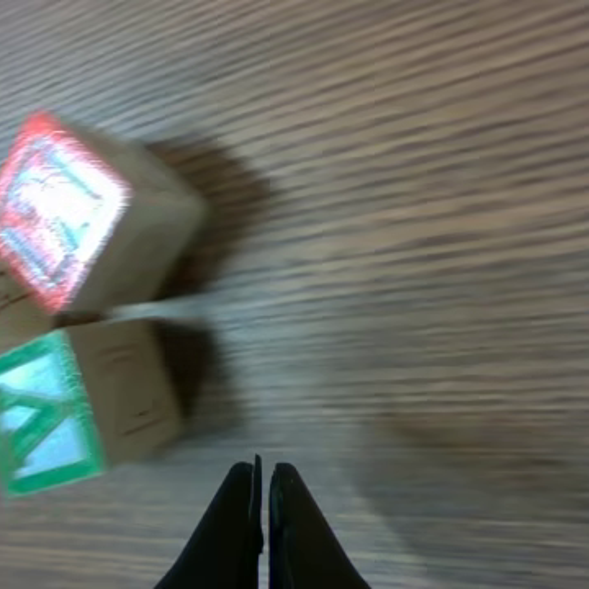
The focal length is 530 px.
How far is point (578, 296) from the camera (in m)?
0.10
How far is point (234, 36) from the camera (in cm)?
11.9
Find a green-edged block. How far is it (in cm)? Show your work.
Position in the image: (31, 400)
Endpoints: (17, 349), (55, 484)
Size in the image = √((55 - 17)² + (484 - 349)²) = 140 px
Physical size ≈ 2.9 cm
Distance = focal length × physical size / size in the image = 530 × 2.9 / 140 = 11.0 cm
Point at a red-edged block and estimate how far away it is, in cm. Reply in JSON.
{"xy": [90, 220], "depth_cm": 10.0}
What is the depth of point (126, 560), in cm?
14.0
